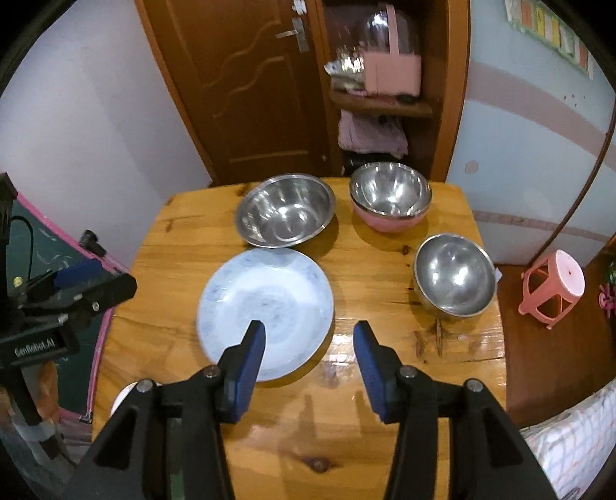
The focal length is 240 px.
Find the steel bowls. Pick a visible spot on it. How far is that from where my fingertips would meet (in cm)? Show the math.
Where the fingertips would meet: at (310, 329), depth: about 12.9 cm
Steel bowls: at (285, 209), depth: about 38.1 cm
Ahead = object depth - fingertip depth = 38.1 - 12.9 = 25.2 cm
Right of the fingertips: about -4.0 cm
Down from the fingertips: about -12.8 cm
Distance = sqrt(ahead^2 + right^2 + down^2) = sqrt(25.2^2 + (-4.0)^2 + (-12.8)^2) = 28.5 cm
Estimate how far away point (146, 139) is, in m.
0.871
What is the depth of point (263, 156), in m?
1.365
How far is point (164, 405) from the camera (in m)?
0.062
